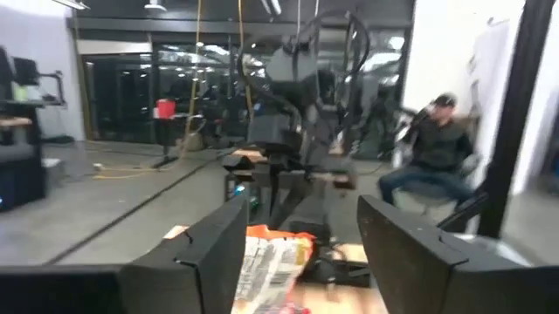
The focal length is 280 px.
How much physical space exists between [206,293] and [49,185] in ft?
14.493

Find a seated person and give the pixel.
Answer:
(434, 149)

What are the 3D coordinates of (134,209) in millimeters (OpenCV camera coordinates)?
(-1567, 533, 2995)

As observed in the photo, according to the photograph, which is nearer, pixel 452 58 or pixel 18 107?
pixel 18 107

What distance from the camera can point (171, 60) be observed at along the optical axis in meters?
4.613

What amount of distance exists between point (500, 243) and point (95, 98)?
18.858 feet

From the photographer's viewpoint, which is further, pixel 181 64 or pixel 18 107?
pixel 181 64

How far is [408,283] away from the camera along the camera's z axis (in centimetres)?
7.3

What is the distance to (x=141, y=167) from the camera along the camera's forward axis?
4.405 meters

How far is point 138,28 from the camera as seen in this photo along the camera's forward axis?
4.517 m

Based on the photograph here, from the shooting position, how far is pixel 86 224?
2.616 m

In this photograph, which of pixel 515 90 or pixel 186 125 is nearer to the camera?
pixel 515 90

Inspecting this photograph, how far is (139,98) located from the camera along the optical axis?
4820 millimetres

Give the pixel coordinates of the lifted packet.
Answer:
(272, 267)

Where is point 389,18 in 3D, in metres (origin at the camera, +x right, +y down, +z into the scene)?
(1.633, -2.122, 4.218)

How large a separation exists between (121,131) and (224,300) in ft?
18.486

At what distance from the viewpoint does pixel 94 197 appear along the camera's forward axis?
3229 mm

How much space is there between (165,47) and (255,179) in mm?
4938

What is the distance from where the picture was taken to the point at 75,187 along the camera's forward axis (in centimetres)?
345.3
